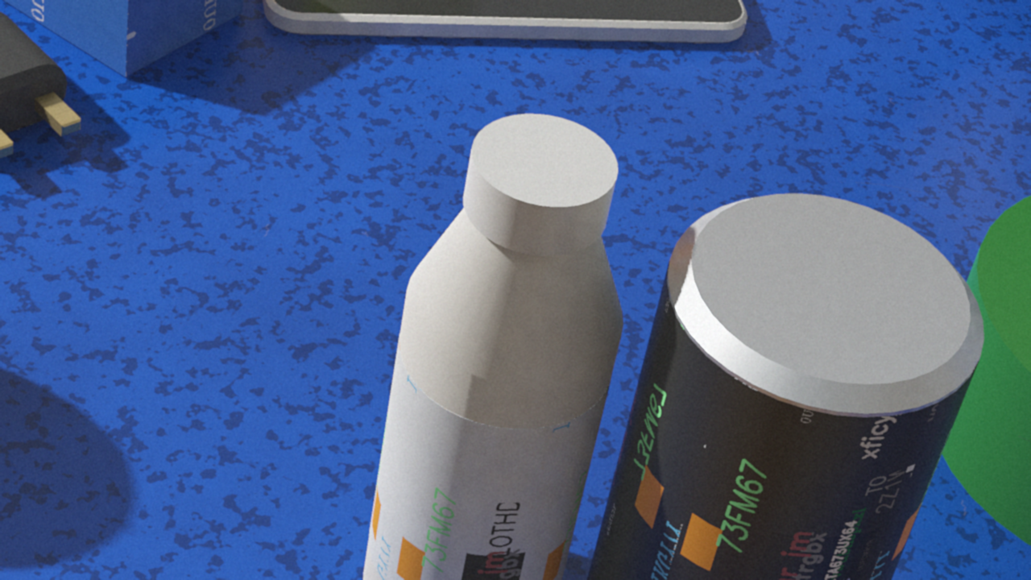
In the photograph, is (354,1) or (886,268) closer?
(886,268)

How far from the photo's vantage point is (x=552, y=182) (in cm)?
43.2

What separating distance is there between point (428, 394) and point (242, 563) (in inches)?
3.53

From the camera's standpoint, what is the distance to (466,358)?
1.466ft

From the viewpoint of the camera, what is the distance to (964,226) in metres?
0.663

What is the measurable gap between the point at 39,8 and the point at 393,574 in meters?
0.256

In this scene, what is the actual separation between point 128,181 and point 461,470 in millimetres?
197

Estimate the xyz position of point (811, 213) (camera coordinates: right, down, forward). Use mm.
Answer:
(63, -16, 457)

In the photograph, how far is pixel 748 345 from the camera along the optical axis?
0.422 m

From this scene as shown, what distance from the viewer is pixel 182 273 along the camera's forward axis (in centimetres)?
59.5

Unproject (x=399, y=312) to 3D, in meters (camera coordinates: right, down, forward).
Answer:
(-0.032, 0.006, 0.596)

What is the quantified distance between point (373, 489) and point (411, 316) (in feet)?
0.329

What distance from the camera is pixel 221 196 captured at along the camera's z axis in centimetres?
62.2

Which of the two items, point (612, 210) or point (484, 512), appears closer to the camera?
point (484, 512)

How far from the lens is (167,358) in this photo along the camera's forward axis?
1.868 feet

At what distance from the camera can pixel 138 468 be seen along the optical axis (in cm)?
53.9
